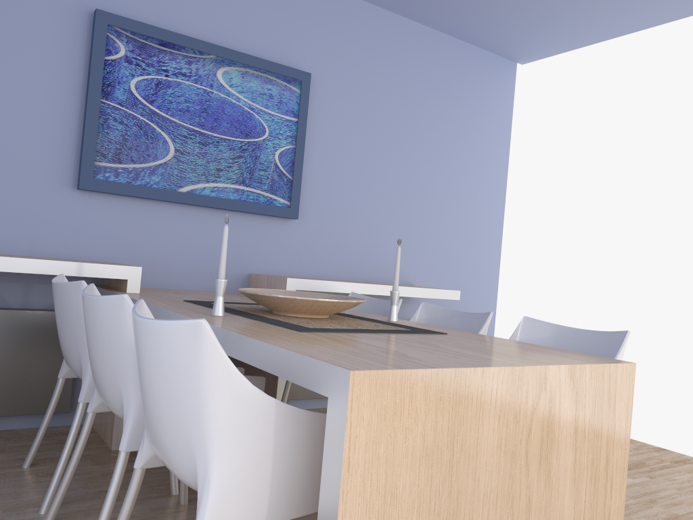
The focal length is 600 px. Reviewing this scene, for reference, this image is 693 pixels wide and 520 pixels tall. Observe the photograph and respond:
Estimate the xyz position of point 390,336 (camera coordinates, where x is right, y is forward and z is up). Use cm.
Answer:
(14, 186, -24)

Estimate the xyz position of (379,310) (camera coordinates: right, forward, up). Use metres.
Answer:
(0.18, 3.17, -0.27)

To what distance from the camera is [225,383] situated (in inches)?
46.6

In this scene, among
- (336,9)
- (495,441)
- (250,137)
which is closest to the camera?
(495,441)

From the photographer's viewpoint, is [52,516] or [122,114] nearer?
[52,516]

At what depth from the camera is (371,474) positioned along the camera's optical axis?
1.19 meters

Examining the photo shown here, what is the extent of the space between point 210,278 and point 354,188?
1.15m

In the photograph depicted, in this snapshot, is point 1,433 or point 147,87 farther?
point 147,87

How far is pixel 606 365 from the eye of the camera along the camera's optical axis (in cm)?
164

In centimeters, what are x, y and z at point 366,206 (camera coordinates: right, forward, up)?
(13, 405, 36)

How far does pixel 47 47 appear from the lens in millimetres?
2931

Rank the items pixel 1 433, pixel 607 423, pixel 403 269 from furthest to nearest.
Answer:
1. pixel 403 269
2. pixel 1 433
3. pixel 607 423

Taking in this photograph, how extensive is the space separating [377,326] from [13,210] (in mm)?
1919

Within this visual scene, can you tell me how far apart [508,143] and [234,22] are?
2.41 meters

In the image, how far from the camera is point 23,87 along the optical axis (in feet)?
9.44

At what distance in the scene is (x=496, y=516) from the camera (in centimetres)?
140

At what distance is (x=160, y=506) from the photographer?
217cm

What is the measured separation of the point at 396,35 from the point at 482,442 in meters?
3.40

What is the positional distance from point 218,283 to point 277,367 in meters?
0.70

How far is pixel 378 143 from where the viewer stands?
4090mm

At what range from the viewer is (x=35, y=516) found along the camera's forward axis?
200cm

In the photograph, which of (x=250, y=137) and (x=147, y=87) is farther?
(x=250, y=137)

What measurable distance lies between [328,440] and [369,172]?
3.02 m
